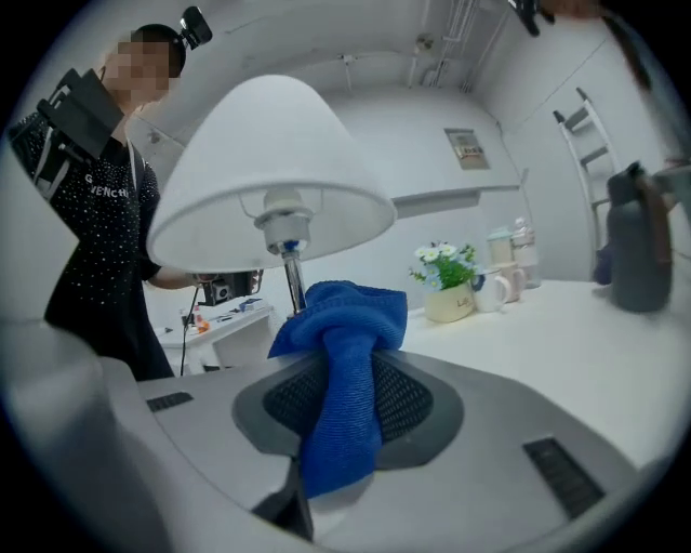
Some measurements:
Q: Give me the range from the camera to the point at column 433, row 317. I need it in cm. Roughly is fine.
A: approximately 37cm
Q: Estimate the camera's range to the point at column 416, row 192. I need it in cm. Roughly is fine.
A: approximately 132cm
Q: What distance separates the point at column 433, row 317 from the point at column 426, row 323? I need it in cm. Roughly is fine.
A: approximately 2cm
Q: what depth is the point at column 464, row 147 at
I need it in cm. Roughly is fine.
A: approximately 125cm
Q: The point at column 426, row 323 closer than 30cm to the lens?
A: nope
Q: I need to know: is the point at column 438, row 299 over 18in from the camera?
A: nope
